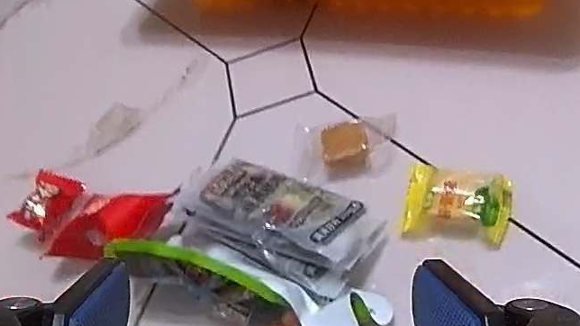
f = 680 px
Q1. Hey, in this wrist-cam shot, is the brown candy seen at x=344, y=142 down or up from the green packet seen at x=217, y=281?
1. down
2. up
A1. 2.

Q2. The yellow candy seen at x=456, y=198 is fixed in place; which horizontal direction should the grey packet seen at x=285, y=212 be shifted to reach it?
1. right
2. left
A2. 1.

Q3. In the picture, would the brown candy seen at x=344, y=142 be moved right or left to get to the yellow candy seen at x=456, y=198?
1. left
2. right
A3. 2.

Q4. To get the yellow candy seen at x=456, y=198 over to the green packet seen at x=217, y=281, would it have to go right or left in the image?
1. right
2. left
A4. 2.

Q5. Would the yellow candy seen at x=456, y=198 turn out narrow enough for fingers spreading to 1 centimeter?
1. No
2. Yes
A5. 1.

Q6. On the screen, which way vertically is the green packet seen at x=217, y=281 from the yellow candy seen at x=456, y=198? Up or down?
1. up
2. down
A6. 2.

